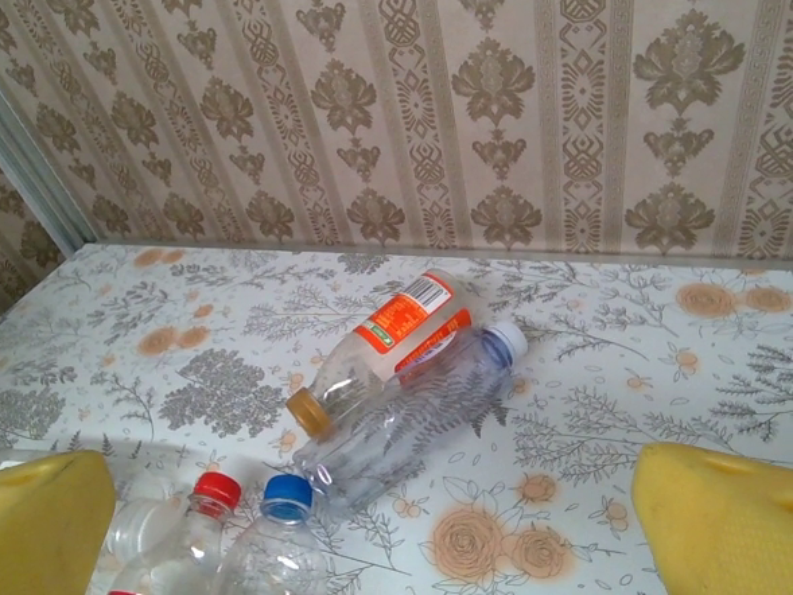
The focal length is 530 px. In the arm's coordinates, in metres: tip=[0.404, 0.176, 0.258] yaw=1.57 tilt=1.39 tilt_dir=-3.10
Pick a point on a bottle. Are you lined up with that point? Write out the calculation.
Bottle: at (381, 440)
Spot straight below the gripper: below the picture
Offset right in the picture ≈ -0.047 m
Offset up in the picture ≈ 0.184 m
Picture right, in the arm's axes = (cos(yaw), sin(yaw)) = (cos(1.57), sin(1.57)) = (0.001, 1.000)
Picture up, in the arm's axes = (-sin(yaw), cos(yaw)) = (-1.000, 0.001)
Move = offset right * picture right + offset up * picture up = -0.047 * (0.001, 1.000) + 0.184 * (-1.000, 0.001) = (-0.184, -0.047) m
Goal = tip + move = (0.404, 0.176) + (-0.184, -0.047) = (0.220, 0.129) m
Distance to move = sqrt((-0.184)^2 + (-0.047)^2) = 0.190 m
Lined up (within 0.02 m)? 0.190 >= 0.02, so no
